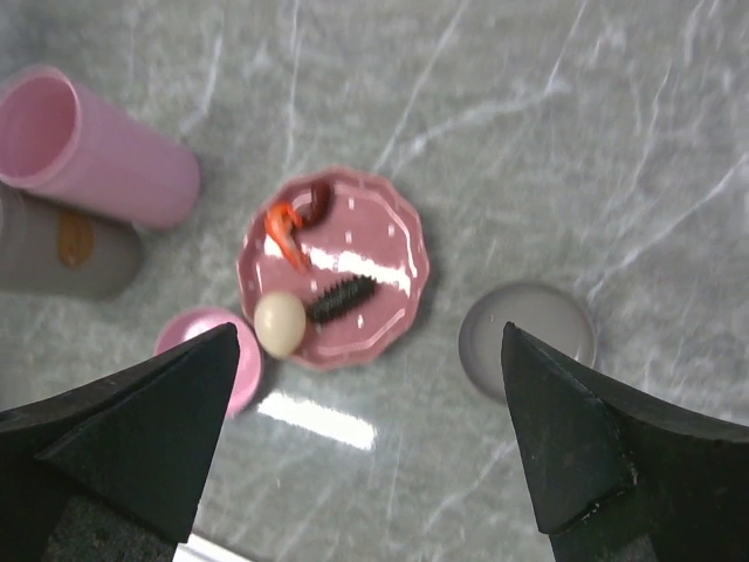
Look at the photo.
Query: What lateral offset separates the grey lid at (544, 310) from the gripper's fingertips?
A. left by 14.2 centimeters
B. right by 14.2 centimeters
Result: B
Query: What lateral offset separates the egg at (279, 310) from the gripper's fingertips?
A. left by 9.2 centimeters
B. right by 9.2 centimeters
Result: A
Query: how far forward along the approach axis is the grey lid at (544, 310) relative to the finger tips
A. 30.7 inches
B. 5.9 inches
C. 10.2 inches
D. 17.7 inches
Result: B
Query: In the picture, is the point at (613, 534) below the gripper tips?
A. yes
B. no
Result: A
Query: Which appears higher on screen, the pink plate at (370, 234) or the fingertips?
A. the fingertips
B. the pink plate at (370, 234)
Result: B
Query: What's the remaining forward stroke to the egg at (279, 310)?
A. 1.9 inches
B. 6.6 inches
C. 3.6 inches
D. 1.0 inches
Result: B
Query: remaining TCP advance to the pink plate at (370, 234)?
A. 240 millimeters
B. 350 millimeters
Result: A
